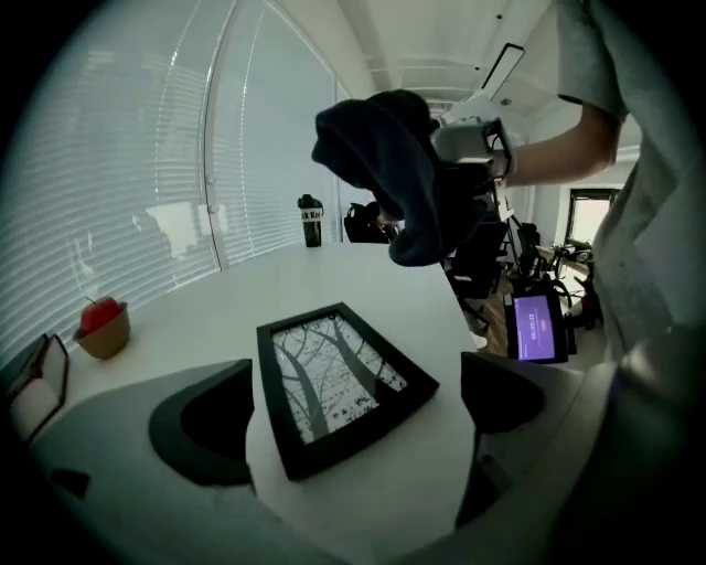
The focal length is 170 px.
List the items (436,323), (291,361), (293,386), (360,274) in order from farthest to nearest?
1. (360,274)
2. (436,323)
3. (291,361)
4. (293,386)

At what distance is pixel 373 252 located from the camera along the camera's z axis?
55.1cm

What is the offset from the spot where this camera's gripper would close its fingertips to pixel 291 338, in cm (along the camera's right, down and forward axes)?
(-7.6, 0.8, 5.5)

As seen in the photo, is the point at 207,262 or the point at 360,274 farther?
the point at 207,262

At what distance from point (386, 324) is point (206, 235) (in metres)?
0.606

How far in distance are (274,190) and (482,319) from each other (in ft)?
6.428

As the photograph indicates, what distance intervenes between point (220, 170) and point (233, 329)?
1.930ft

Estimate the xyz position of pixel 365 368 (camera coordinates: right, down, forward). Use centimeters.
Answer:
(0.8, 7.4, 13.0)

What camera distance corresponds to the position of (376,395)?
10.6 centimetres

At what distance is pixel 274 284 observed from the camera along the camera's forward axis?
1.071 ft

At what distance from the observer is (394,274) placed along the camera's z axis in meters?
0.347

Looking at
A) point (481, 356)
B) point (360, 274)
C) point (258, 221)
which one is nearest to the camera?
point (481, 356)

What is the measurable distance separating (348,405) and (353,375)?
1.03 inches

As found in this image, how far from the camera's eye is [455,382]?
0.113m

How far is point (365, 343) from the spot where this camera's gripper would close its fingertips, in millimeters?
48

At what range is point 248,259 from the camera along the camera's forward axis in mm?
561

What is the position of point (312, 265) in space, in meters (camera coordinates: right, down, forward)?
(-0.116, -0.040, 0.435)

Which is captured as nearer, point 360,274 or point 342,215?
point 360,274

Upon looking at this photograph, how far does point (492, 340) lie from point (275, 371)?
1790 millimetres

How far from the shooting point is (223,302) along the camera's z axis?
255 mm

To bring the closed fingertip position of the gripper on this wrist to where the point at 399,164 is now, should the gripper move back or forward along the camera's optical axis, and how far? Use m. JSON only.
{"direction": "back", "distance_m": 0.023}

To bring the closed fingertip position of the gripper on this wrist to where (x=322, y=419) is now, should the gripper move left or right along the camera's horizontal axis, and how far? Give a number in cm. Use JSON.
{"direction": "left", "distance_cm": 3.0}

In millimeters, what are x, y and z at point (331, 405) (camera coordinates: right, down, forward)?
(-17, 88, 100)

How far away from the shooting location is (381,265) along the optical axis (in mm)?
411

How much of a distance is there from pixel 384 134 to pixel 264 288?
1.052 ft

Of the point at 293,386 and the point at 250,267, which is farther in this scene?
the point at 250,267

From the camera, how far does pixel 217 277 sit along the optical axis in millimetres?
388
